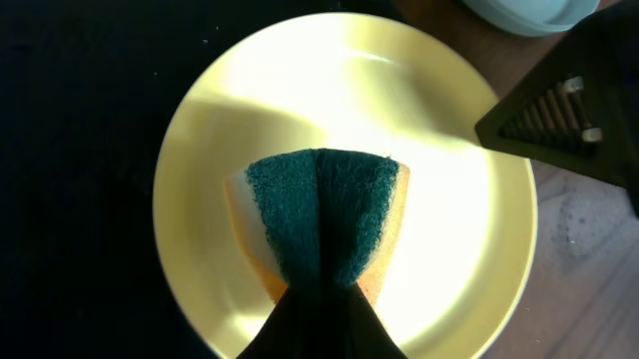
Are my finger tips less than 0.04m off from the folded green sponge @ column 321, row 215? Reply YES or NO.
YES
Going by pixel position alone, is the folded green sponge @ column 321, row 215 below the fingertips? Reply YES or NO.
NO
